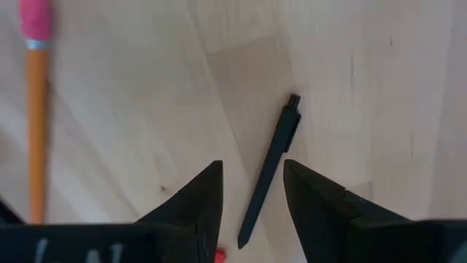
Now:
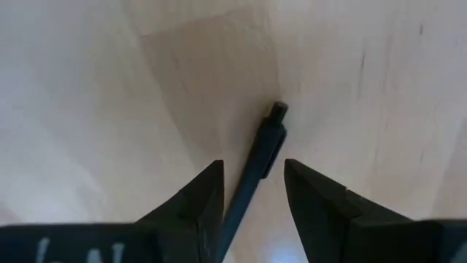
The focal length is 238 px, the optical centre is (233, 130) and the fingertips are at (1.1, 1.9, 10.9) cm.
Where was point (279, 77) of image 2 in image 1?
[293, 77]
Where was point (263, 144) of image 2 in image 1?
[283, 124]
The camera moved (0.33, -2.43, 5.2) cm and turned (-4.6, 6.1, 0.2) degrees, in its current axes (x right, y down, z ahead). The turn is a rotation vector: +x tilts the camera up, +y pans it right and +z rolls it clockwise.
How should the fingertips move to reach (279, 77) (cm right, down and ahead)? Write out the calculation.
In image 1: (293, 77)
Lens distortion: small
Corrected for the turn = (293, 77) rotated by (4.6, -6.1, -0.2) degrees = (267, 58)
Parallax in y = 58 - 77 = -19 px
Pixels from centre = 58 - 130 = -72 px
Depth = (focal length × move down - pixels from centre × move ahead) / parallax = (238 × (-2.43) - (-72) × 5.2) / (-19) = (-578.34 - (-374.4)) / (-19) = -203.94 / (-19) = 10.7 cm
Right of the camera = (x - centre x) × depth / focal length = (279 - 233) × 10.7 / 238 = 2.1 cm
Down from the camera = (y - centre y) × depth / focal length = (77 - 130) × 10.7 / 238 = -2.4 cm
From the fingertips = (right, down, depth) - fingertips = (2.1, -2.4, 10.7) - (1.1, 1.9, 10.9) = (1.0, -4.3, -0.2) cm
If I closed now, would that point be between the fingertips? no
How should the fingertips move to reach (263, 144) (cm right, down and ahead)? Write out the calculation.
In image 1: (283, 124)
Lens distortion: small
Corrected for the turn = (283, 124) rotated by (4.6, -6.1, -0.2) degrees = (257, 105)
Parallax in y = 105 - 144 = -39 px
Pixels from centre = 105 - 130 = -25 px
Depth = (focal length × move down - pixels from centre × move ahead) / parallax = (238 × (-2.43) - (-25) × 5.2) / (-39) = (-578.34 - (-130)) / (-39) = -448.34 / (-39) = 11.5 cm
Right of the camera = (x - centre x) × depth / focal length = (263 - 233) × 11.5 / 238 = 1.4 cm
Down from the camera = (y - centre y) × depth / focal length = (144 - 130) × 11.5 / 238 = 0.7 cm
From the fingertips = (right, down, depth) - fingertips = (1.4, 0.7, 11.5) - (1.1, 1.9, 10.9) = (0.3, -1.2, 0.6) cm
If I closed now, would that point be between the fingertips? maybe
